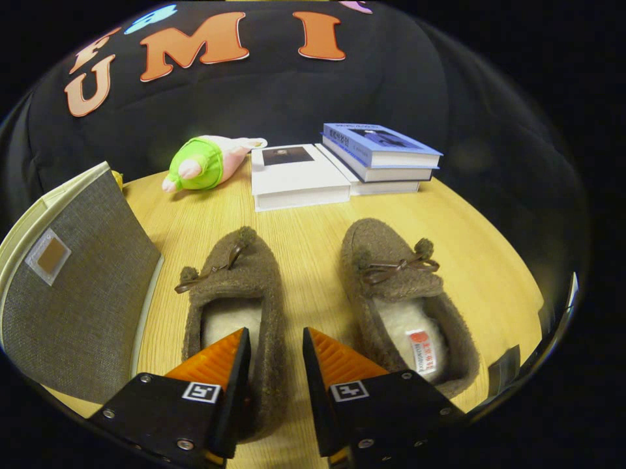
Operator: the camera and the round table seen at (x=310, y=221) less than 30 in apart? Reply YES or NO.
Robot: YES
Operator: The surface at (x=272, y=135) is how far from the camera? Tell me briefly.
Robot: The depth is 23.7 in.
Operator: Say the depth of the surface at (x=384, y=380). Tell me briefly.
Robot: Its depth is about 2.6 in.
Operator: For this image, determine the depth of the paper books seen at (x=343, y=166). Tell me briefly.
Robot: 15.8 in from the camera.
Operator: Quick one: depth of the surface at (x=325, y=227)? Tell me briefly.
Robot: Maybe 12.2 in.
